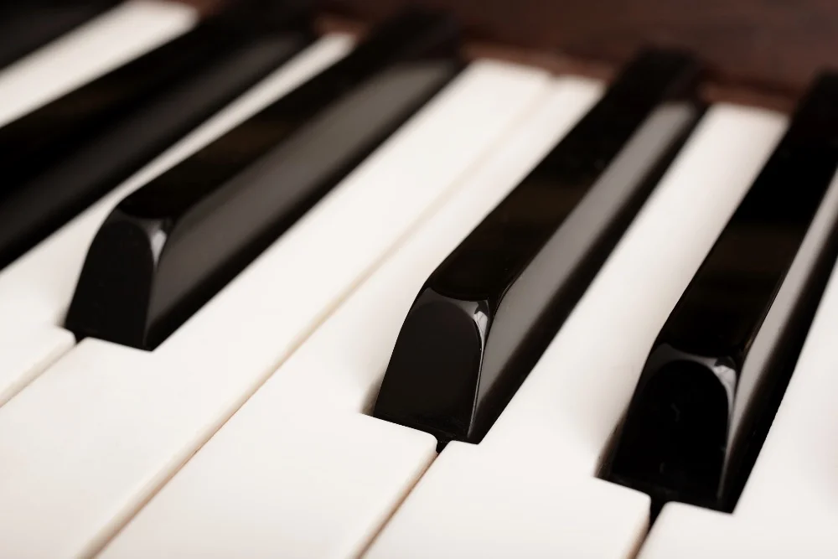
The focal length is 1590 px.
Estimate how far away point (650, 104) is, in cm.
24.0
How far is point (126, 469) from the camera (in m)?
0.180
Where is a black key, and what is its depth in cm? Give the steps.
Position in the image: (254, 185)
Edge pixels: (69, 329), (452, 24)
Apparent span = sqrt((452 - 69)^2 + (329 - 24)^2) = 490 px
Physical span: about 6.8 cm
Distance from the camera = focal length * physical span / apparent span = 1590 * 6.8 / 490 = 22.1 cm
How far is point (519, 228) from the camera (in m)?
0.204
